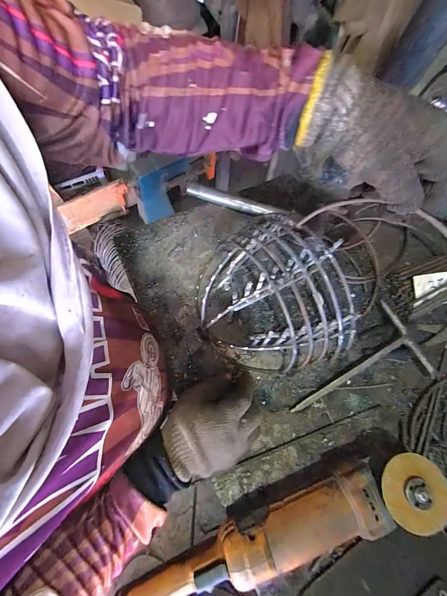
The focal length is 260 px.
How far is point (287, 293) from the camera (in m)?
0.32
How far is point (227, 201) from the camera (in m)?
0.44
